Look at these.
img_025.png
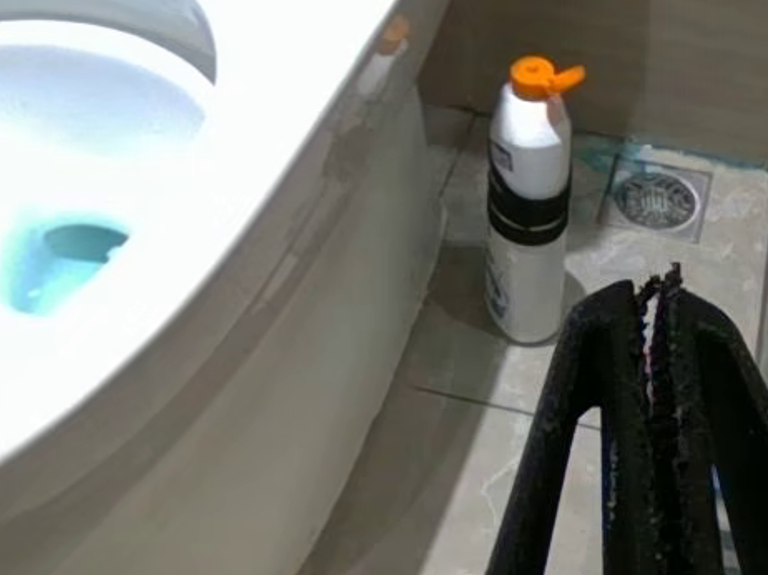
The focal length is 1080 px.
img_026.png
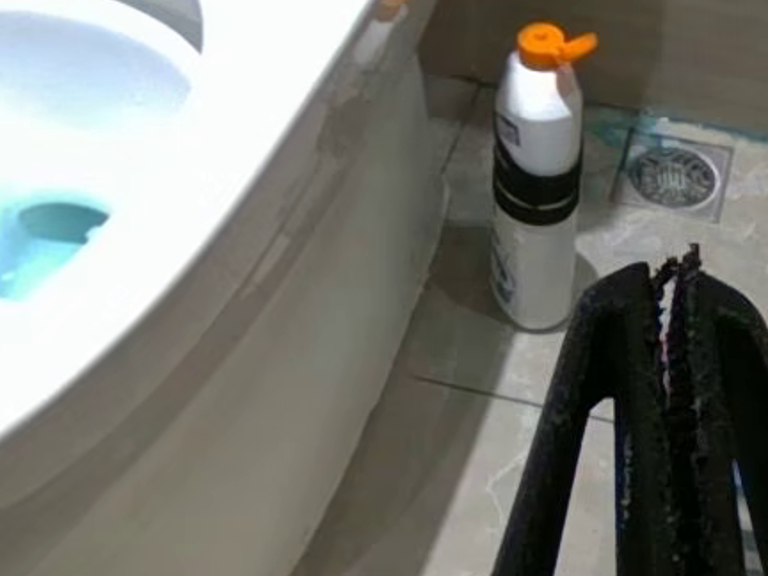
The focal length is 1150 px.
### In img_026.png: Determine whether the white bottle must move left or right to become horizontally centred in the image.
left

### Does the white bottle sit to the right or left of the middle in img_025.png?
right

